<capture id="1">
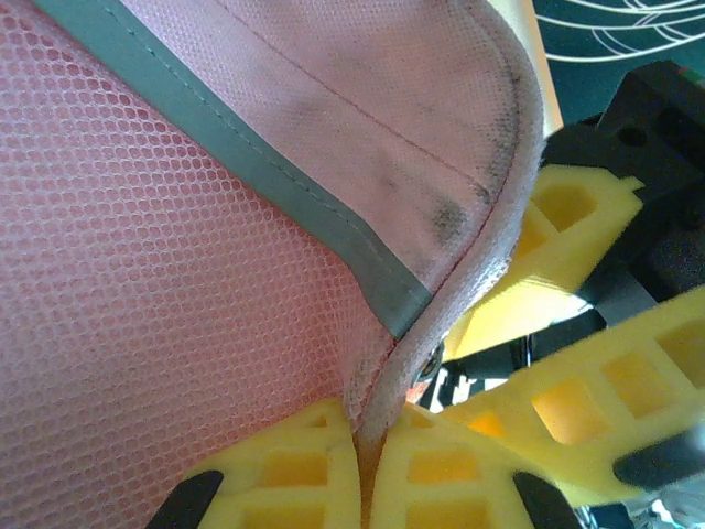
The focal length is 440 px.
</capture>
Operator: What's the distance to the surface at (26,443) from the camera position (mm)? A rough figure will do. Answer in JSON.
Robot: {"result_mm": 79}
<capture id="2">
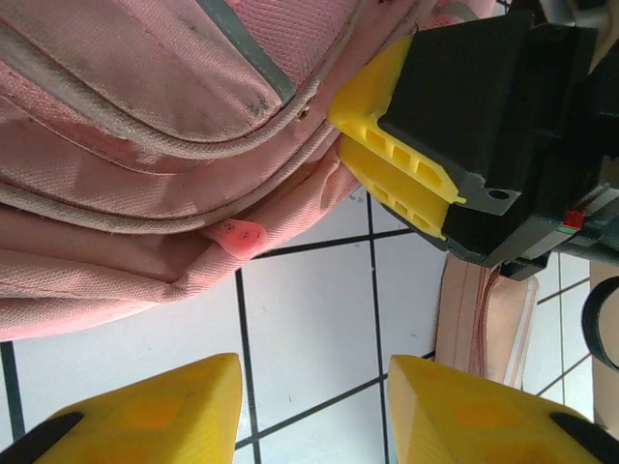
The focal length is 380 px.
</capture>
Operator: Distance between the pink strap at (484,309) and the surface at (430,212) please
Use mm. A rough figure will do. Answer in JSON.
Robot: {"result_mm": 162}
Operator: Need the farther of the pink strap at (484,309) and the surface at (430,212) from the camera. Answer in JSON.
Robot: {"result": "pink strap at (484,309)"}
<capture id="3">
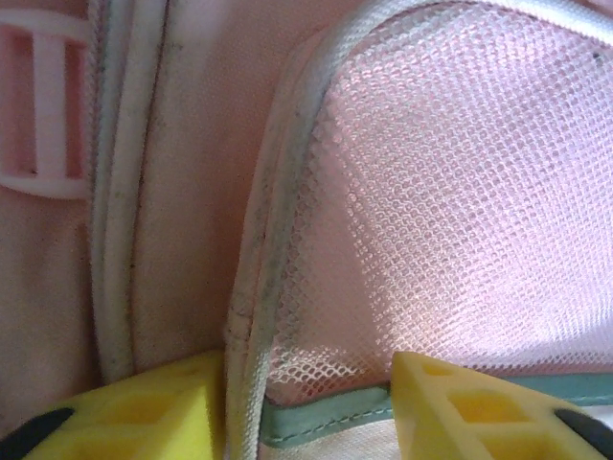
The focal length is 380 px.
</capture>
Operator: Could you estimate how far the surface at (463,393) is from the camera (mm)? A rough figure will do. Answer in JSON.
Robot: {"result_mm": 71}
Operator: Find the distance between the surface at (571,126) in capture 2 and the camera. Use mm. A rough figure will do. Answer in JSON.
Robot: {"result_mm": 111}
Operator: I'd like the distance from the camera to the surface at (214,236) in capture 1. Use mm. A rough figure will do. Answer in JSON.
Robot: {"result_mm": 105}
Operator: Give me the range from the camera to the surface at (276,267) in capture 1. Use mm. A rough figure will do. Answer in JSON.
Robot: {"result_mm": 107}
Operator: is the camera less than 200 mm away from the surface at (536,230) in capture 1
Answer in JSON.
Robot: {"result": true}
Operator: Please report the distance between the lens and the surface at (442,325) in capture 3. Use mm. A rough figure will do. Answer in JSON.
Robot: {"result_mm": 92}
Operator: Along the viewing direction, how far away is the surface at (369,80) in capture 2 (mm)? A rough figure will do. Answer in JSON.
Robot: {"result_mm": 136}
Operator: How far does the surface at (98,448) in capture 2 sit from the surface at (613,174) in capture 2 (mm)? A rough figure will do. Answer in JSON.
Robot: {"result_mm": 127}
